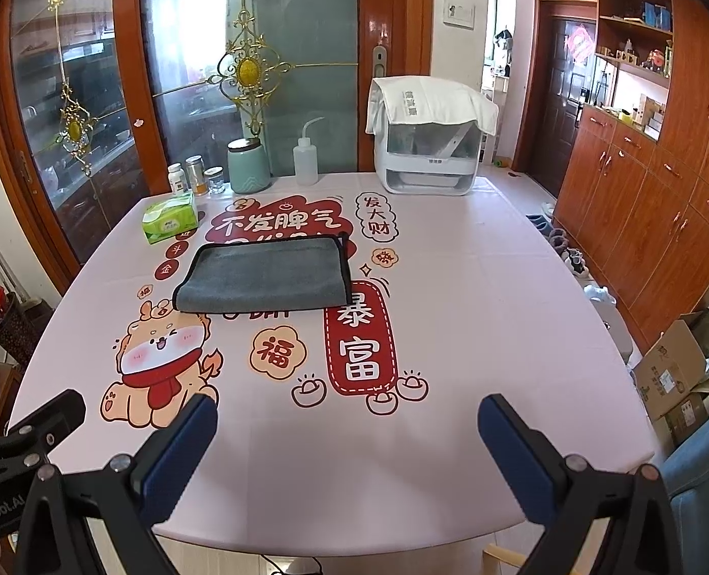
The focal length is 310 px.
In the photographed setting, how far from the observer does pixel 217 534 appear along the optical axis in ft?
0.78

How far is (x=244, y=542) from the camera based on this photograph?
23.5 cm

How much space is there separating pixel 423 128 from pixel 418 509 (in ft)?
2.44

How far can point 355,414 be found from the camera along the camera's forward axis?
14.13 inches

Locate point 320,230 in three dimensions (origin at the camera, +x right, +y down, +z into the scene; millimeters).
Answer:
(-72, -121, 649)

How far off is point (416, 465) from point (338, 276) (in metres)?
0.31

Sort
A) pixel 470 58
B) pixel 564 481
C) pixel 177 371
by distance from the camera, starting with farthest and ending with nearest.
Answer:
pixel 470 58
pixel 177 371
pixel 564 481

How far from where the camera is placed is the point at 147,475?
58 mm

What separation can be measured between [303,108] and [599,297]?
1.83 m

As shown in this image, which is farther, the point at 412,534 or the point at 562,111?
the point at 562,111

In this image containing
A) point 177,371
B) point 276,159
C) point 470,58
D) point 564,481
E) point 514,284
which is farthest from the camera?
point 276,159

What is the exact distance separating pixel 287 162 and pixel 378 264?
0.53 meters

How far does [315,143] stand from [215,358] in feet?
2.29

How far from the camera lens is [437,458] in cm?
31.6

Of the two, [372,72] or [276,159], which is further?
[276,159]

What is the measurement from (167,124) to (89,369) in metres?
0.74

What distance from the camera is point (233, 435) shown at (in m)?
0.33

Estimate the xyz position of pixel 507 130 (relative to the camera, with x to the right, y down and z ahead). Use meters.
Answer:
(1.750, -1.814, 2.918)

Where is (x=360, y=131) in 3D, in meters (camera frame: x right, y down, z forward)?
(0.018, -0.457, 0.829)

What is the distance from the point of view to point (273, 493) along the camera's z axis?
28.2cm

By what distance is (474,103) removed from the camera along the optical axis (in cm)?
60.2

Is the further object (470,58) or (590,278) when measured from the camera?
(590,278)

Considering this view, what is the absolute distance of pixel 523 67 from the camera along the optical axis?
91.32 inches
